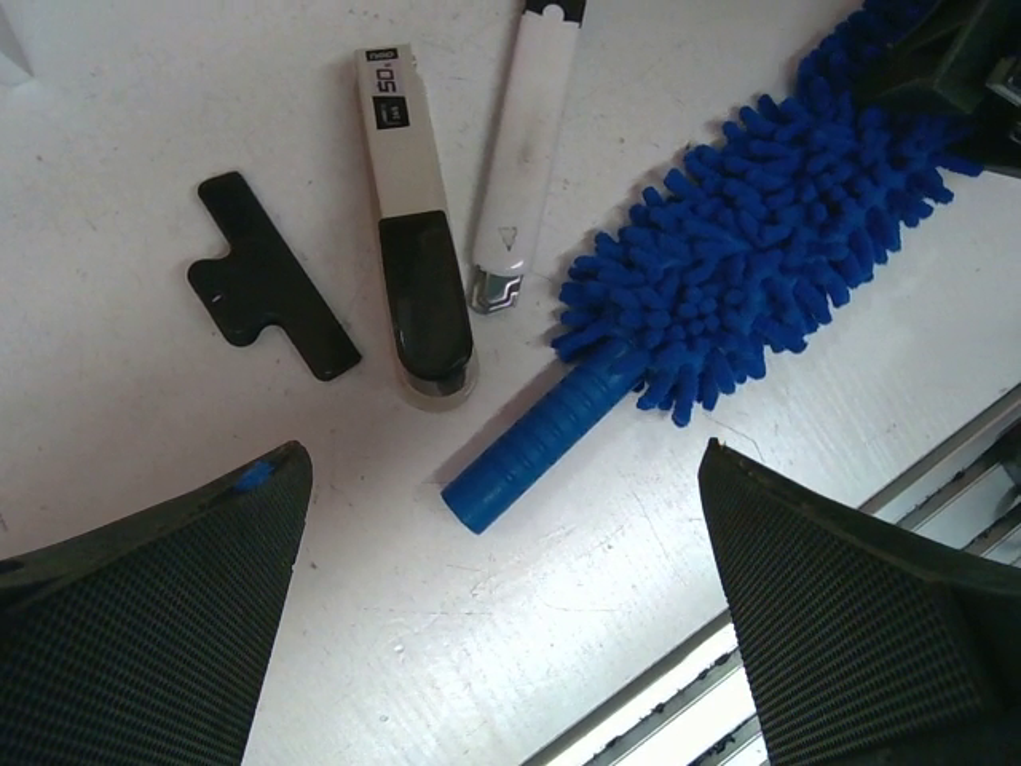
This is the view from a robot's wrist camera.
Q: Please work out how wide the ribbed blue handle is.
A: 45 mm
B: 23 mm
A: B: 23 mm
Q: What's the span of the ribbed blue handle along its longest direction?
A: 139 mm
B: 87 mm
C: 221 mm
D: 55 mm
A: B: 87 mm
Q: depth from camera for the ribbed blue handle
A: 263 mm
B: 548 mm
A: A: 263 mm
